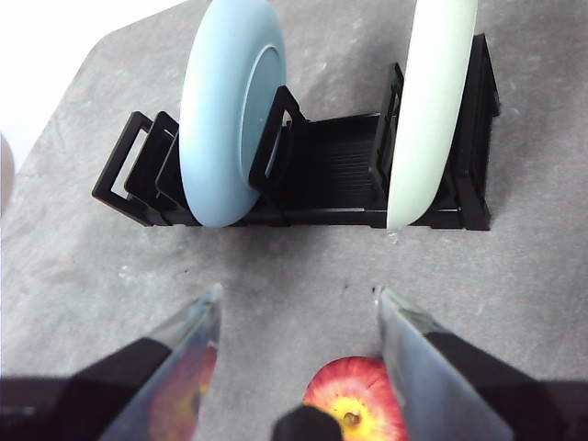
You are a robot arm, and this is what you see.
| viewer distance to the apple @ (354,404) | 24 centimeters |
| pixel (343,96) camera depth | 45 centimeters |
| Euclidean the apple @ (354,404)–pixel (343,96) | 32 centimeters |
